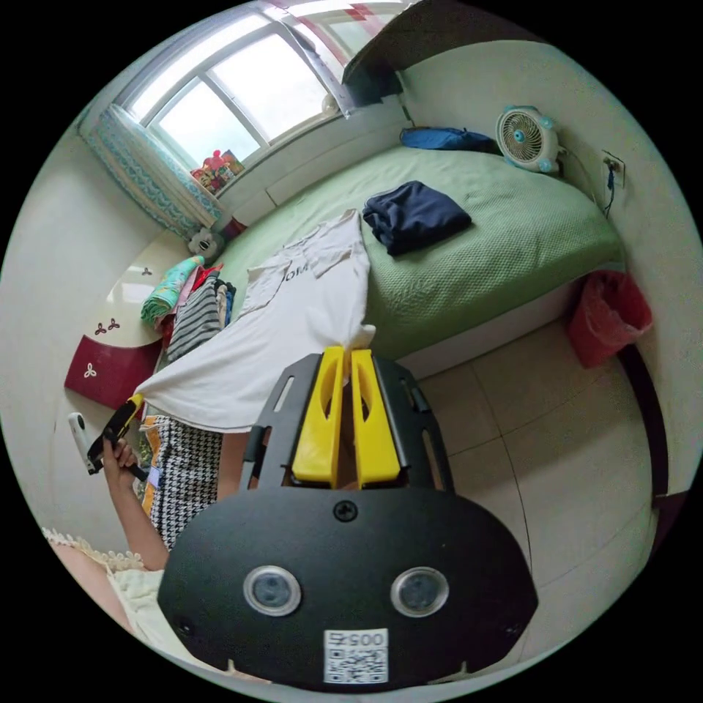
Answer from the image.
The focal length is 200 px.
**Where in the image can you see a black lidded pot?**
This image doesn't seem to have a black lidded pot in it.

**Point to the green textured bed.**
(497,242)

